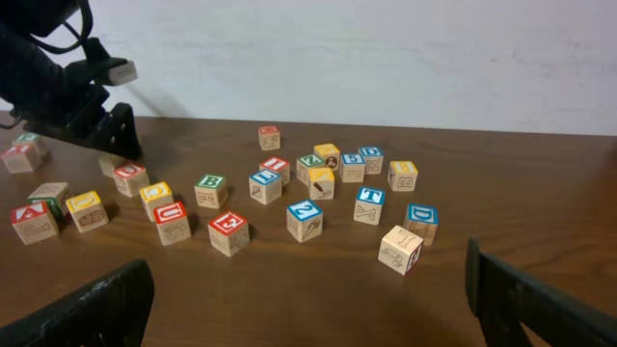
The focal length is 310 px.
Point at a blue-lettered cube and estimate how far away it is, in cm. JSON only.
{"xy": [305, 213], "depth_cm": 33.3}
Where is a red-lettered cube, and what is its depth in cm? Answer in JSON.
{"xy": [228, 226], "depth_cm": 31.4}
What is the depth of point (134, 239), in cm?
33.8
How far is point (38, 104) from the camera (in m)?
0.327
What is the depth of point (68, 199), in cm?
37.4
